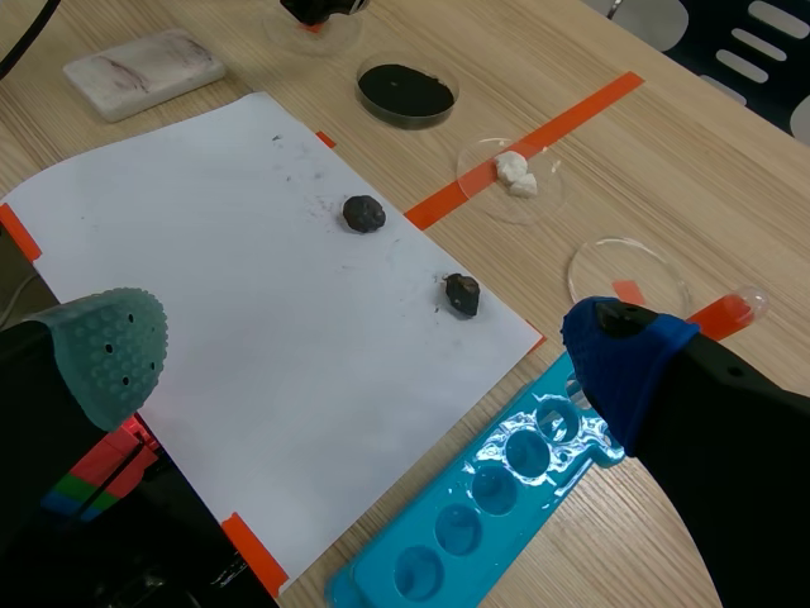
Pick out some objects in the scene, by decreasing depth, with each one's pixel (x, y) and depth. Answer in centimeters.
black chair: [708, 32], 93.1 cm
clear petri dish: [339, 32], 47.0 cm
petri dish with black powder: [401, 90], 43.5 cm
clear petri dish: [476, 177], 39.7 cm
white chalk chunk: [511, 166], 39.3 cm
white chalk chunk: [527, 185], 38.8 cm
orange tape strip: [432, 209], 37.5 cm
clear petri dish: [625, 269], 37.1 cm
orange tape strip: [628, 291], 36.1 cm
black rock: [362, 213], 34.5 cm
black rock: [462, 293], 32.1 cm
orange tape strip: [9, 219], 32.1 cm
white paper sheet: [317, 354], 30.3 cm
blue test tube rack: [453, 542], 24.6 cm
orange tape strip: [266, 569], 24.3 cm

